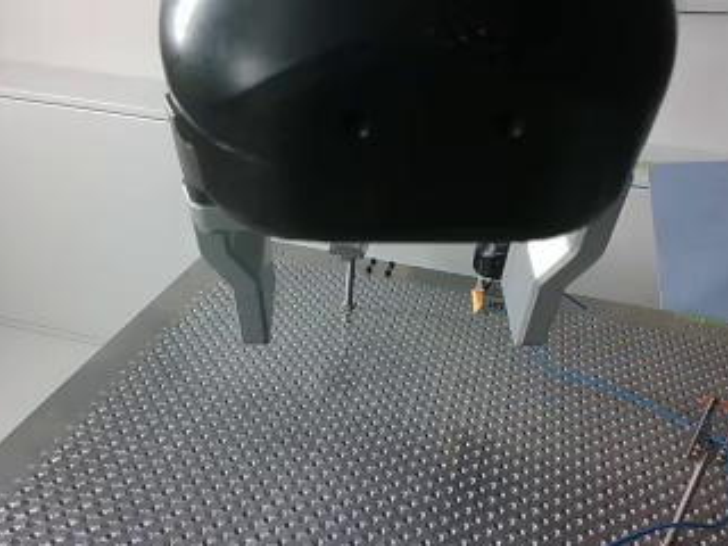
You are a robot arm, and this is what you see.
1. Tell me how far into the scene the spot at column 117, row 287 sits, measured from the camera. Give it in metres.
1.86 metres
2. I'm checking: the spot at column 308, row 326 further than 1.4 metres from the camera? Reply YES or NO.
NO
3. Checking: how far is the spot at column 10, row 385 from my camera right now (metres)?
1.80 metres
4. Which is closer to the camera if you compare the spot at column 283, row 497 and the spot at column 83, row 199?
the spot at column 283, row 497
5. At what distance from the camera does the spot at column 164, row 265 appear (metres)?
1.78 metres
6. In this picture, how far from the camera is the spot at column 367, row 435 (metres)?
0.72 metres
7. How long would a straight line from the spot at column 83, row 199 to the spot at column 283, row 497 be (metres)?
1.34 metres
